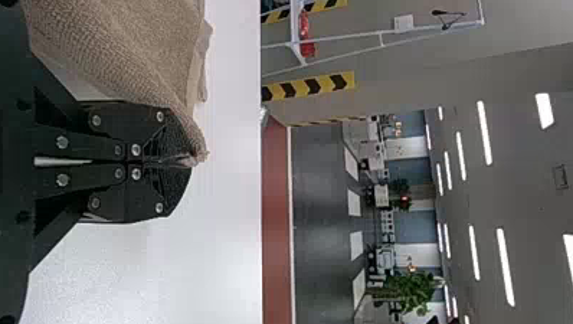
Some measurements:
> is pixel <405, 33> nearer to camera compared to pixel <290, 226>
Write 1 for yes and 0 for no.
1
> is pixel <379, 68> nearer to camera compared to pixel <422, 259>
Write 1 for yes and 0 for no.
1
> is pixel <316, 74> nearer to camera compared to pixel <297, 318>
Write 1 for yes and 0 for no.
1
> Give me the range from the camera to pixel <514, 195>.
Roughly 15.2 feet
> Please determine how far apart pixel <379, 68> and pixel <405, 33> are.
Roughly 0.9 feet
